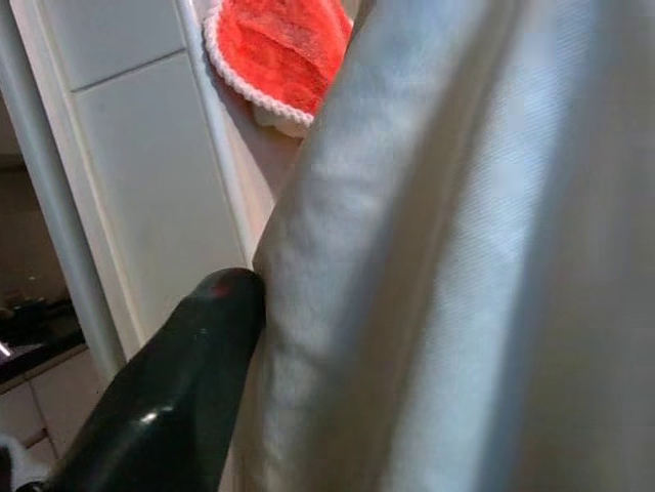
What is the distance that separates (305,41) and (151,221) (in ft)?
0.736

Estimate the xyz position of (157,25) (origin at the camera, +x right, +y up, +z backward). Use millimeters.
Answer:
(-153, 195, -360)

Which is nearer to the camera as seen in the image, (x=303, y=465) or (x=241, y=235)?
(x=303, y=465)

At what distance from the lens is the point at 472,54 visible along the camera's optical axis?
73 mm

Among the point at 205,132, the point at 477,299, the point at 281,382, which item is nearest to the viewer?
the point at 477,299

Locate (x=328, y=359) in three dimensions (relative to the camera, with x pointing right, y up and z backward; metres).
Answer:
(-0.001, -0.023, -0.084)

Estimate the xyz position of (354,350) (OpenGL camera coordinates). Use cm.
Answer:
(0.5, -2.0, -8.2)

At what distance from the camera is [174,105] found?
14.24 inches

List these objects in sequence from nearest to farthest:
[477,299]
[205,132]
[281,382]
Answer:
[477,299], [281,382], [205,132]

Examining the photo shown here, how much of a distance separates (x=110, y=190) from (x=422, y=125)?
0.384 meters

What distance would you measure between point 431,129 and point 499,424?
5.3 cm

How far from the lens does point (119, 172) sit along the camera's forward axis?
383 mm

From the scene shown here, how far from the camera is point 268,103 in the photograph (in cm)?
38.1

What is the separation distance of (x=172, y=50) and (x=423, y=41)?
35.1cm

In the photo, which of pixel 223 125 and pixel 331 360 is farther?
pixel 223 125

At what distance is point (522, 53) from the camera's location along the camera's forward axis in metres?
0.066

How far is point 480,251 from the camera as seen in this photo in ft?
0.212

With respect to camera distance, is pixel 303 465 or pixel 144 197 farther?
pixel 144 197

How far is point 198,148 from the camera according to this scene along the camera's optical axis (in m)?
0.361

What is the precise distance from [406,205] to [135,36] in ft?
1.271

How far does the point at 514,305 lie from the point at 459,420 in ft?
0.066

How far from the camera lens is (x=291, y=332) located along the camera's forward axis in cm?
8.6

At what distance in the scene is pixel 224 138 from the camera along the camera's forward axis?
0.363m
